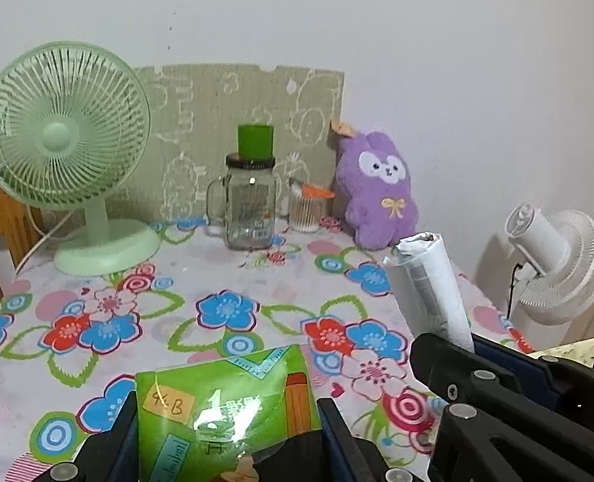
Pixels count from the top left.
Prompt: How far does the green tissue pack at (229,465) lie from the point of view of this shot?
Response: 3.4 inches

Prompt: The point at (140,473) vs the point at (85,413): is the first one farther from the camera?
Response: No

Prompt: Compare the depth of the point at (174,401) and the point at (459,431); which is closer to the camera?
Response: The point at (459,431)

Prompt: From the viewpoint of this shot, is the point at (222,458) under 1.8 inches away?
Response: No

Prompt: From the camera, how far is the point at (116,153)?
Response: 15.9 inches

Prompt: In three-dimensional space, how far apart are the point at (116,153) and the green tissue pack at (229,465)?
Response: 16.2 inches

